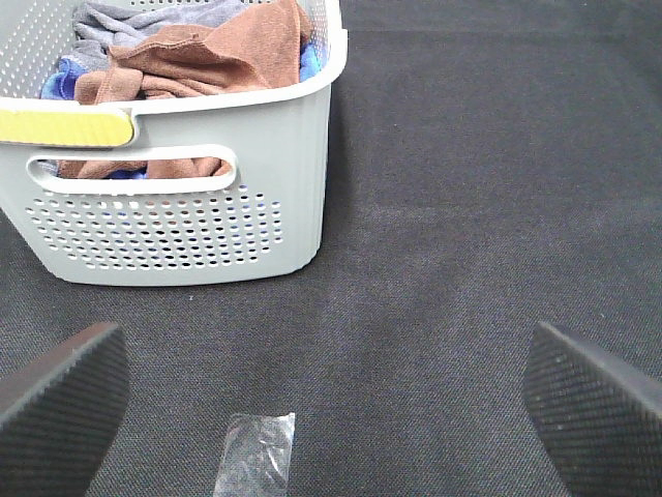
### Where is the towel at <208, 58> left-right relative to the gripper fingers, and how far?
3.9 inches to the left, more or less.

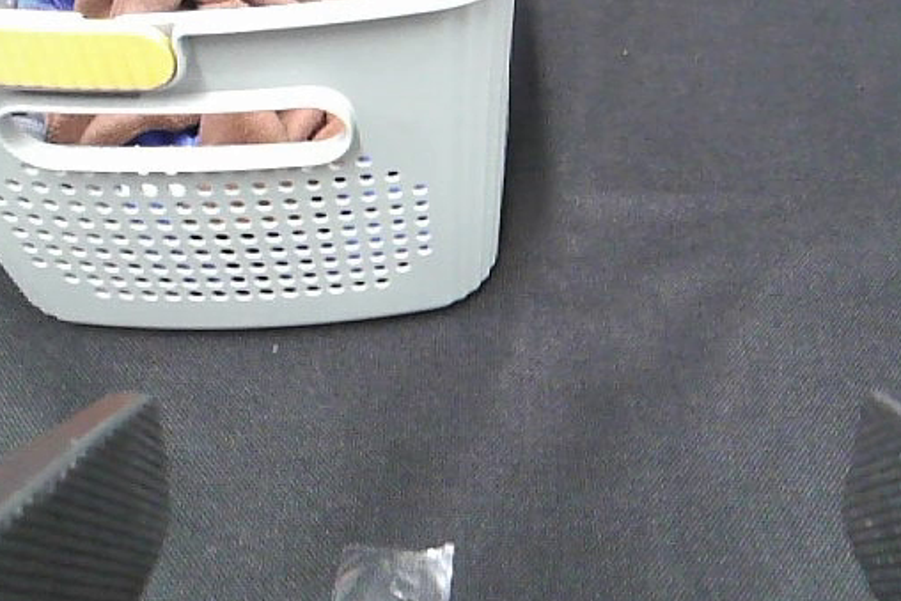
### Where is the yellow strip at <54, 54> left-right relative to the gripper fingers, and how far?
5.4 inches to the left, more or less.

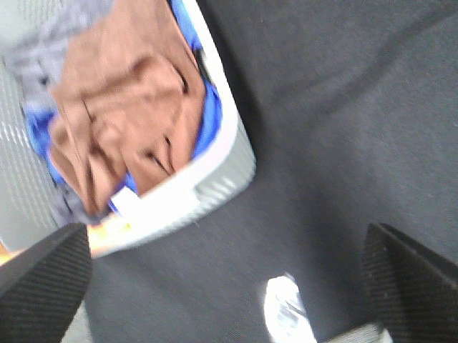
### Where is the rust-brown towel at <122, 107> left-right relative to the gripper fingers, and how far?
4.8 inches to the left, more or less.

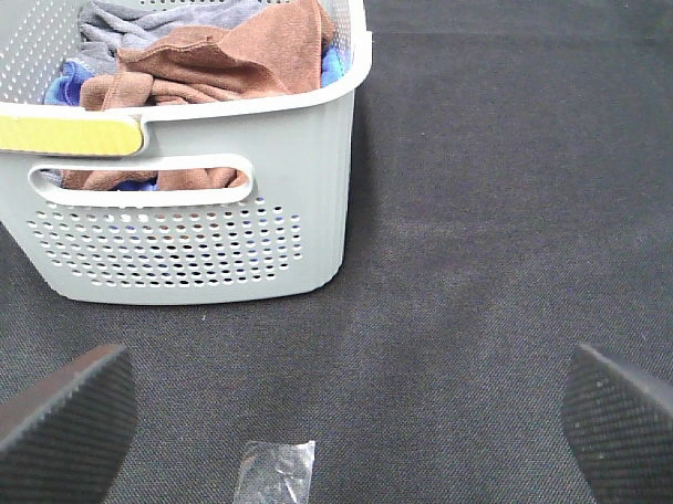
### Where is the grey perforated basket at <200, 244> left-right relative to the gripper fingers, and how far?
3.8 inches to the left, more or less.

